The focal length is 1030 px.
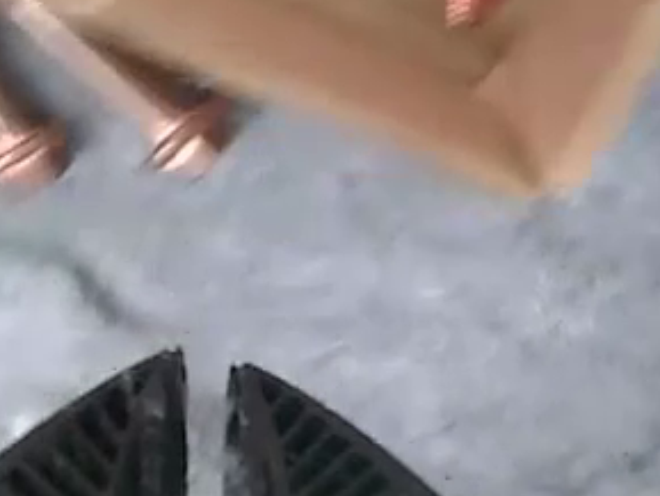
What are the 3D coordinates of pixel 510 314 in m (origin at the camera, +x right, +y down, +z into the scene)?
(0.038, 0.014, 0.218)

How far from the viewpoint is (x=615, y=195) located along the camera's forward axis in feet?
0.679

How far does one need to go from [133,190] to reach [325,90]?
5.4 centimetres

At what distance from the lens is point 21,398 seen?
0.742 feet

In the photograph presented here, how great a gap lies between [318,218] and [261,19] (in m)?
0.044

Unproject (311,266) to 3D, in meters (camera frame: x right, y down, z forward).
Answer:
(-0.004, 0.004, 0.213)

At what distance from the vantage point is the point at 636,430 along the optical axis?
229 millimetres

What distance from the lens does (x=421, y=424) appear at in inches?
9.00

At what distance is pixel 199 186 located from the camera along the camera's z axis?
0.207 metres

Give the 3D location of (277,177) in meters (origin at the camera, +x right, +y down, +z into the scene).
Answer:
(-0.011, -0.014, 0.206)

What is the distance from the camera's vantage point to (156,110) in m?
0.198

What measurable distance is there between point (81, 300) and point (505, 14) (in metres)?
0.105

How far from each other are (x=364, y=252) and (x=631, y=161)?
0.055 metres

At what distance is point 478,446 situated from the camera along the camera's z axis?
0.758 feet

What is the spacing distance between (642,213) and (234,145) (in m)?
0.083

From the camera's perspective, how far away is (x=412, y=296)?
0.216 m

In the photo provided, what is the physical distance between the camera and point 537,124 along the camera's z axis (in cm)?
18.7

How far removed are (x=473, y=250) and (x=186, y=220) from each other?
59mm
